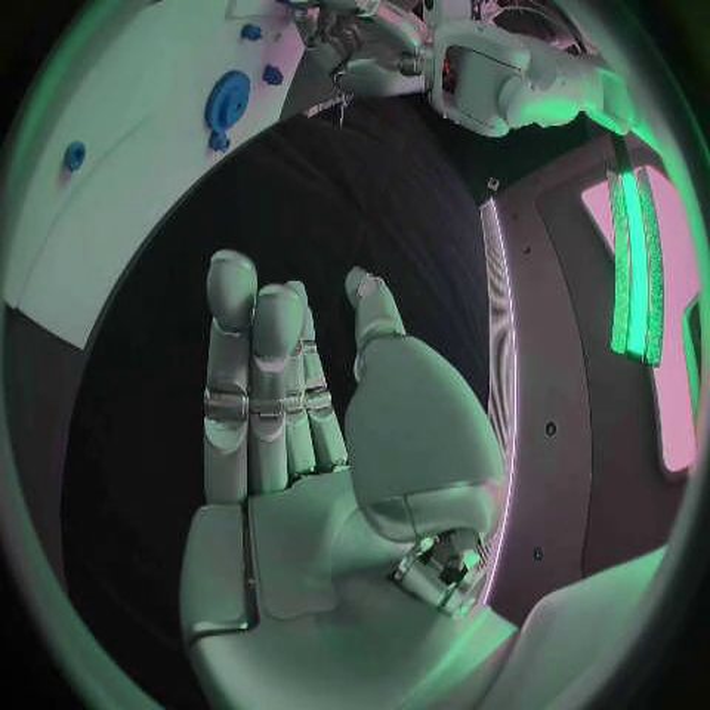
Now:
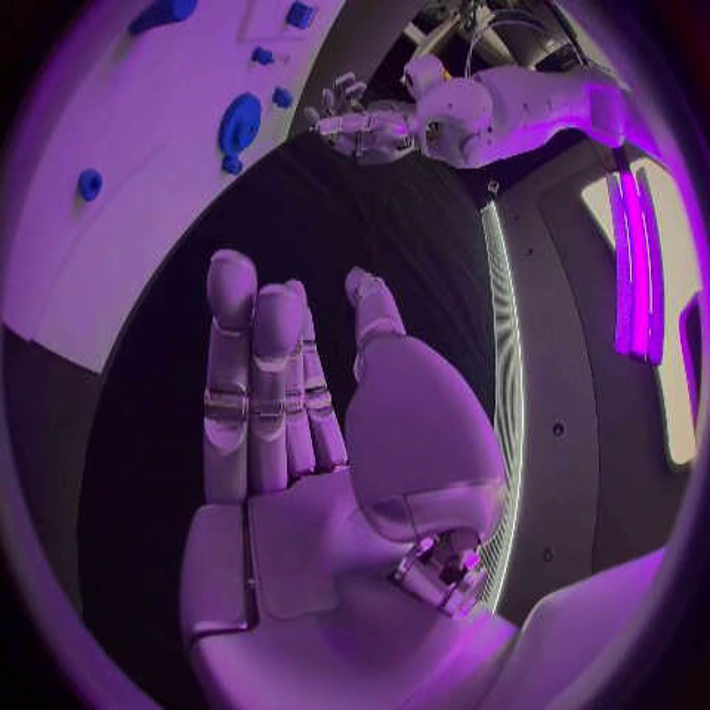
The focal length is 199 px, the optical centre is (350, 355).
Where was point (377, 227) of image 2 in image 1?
[374, 218]
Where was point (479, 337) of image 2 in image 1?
[477, 338]
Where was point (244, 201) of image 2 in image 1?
[239, 187]
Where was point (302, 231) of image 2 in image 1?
[296, 218]
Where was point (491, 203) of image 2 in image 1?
[490, 200]
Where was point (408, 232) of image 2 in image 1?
[406, 225]
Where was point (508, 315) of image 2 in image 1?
[504, 315]
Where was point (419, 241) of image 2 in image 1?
[416, 235]
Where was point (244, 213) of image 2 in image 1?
[238, 199]
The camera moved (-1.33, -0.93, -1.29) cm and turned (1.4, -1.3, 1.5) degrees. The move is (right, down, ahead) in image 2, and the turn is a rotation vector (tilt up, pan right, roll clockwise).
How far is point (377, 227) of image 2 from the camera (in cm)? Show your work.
Same point in image 1: (374, 218)
Lens distortion: too large to triangulate
Depth by eye ≈ 91.5 cm
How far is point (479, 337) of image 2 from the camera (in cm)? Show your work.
Same point in image 1: (477, 338)
Lens distortion: too large to triangulate
Depth by eye ≈ 140.5 cm
